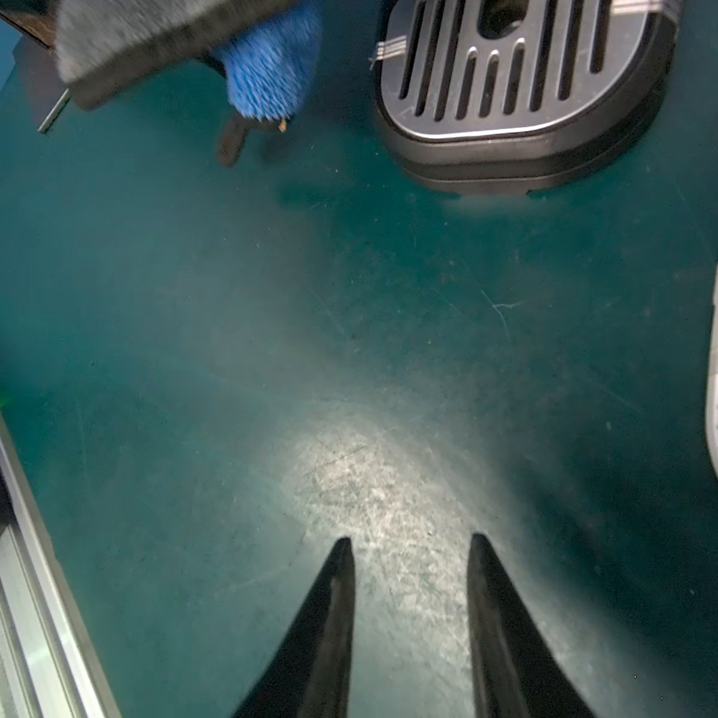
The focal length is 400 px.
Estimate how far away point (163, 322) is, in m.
0.238
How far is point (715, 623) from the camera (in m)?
0.116
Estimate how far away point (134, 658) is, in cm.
19.9
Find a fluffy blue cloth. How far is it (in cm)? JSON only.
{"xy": [268, 58], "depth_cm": 14.4}
